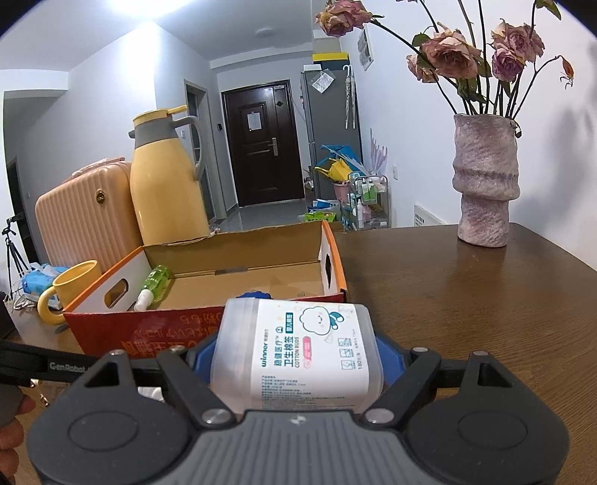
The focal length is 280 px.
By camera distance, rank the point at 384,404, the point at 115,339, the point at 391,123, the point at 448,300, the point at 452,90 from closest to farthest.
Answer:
the point at 384,404, the point at 115,339, the point at 448,300, the point at 452,90, the point at 391,123

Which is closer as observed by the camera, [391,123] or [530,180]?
[530,180]

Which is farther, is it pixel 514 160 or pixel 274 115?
pixel 274 115

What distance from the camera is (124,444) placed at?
40 millimetres

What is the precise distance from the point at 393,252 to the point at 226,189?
412.7cm

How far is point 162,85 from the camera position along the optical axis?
7.234ft

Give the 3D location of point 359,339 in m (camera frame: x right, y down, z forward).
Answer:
(0.028, 0.033, 0.126)

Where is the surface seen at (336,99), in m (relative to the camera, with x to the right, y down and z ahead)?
(0.386, -1.784, 2.509)

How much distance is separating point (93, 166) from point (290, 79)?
4373 millimetres

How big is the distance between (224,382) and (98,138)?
3424 millimetres

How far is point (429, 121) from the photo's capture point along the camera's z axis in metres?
1.009

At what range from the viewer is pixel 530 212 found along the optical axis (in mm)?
485

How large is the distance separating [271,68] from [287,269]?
4.655 meters

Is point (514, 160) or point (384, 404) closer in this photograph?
point (384, 404)

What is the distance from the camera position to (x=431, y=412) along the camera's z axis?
2.10 inches

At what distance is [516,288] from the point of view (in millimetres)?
300

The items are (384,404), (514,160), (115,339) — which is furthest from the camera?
(514,160)

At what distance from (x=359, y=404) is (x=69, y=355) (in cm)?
17.6

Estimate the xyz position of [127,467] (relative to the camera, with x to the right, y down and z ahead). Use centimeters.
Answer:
(-3.2, 3.7, 3.4)

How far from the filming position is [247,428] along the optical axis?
0.051 m

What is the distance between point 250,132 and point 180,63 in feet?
5.929

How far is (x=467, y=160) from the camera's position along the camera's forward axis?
0.388 metres

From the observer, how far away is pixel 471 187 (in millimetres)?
398
